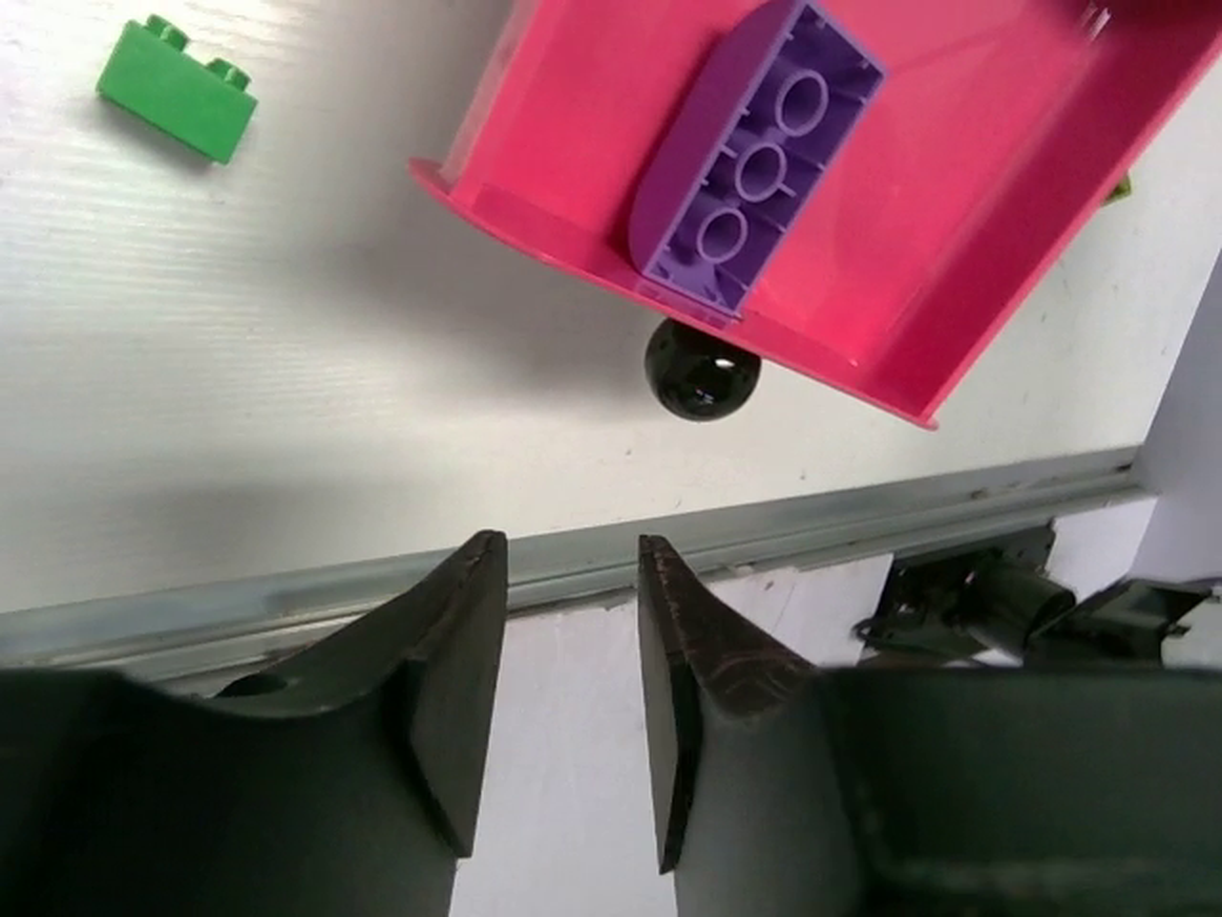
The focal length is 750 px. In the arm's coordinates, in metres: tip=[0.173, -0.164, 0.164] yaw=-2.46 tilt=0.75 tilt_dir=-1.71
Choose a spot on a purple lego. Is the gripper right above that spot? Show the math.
Purple lego: at (778, 96)
Spot straight below the gripper: (344, 375)
Offset right in the image ≈ 0.063 m
Offset up in the image ≈ 0.084 m
Image right, in the arm's axes = (cos(yaw), sin(yaw)) = (cos(-2.46), sin(-2.46)) = (-0.777, -0.630)
Image up, in the arm's axes = (-sin(yaw), cos(yaw)) = (0.630, -0.777)
Move = offset right × image right + offset up × image up = 0.063 × (-0.777, -0.630) + 0.084 × (0.630, -0.777) = (0.004, -0.105) m
Target = tip + move = (0.173, -0.164) + (0.004, -0.105) = (0.177, -0.269) m
Length of the move = √(0.004² + (-0.105)²) = 0.105 m
Lined up (within 0.02 m)? 0.105 ≥ 0.02, so no
